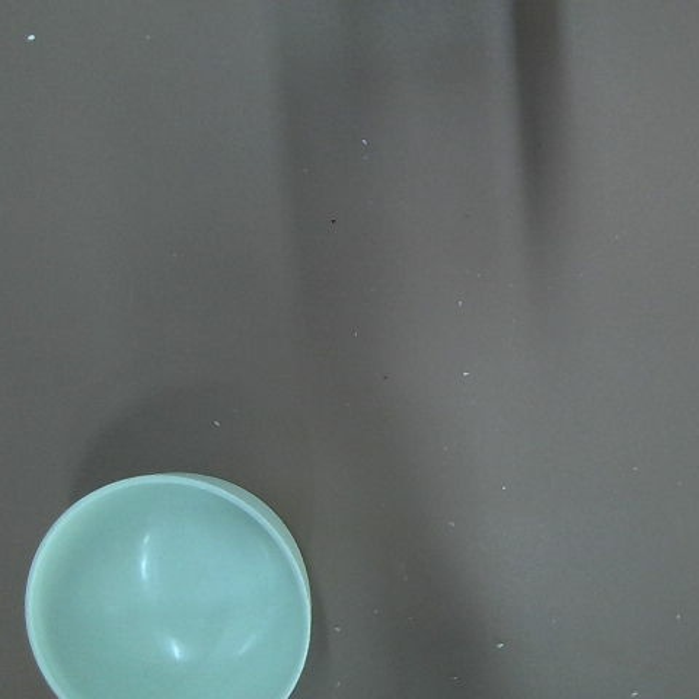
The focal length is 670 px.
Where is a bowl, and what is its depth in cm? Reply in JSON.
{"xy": [166, 586], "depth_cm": 36.1}
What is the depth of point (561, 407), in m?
0.35
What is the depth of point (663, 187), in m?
0.34
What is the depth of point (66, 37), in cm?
34.7
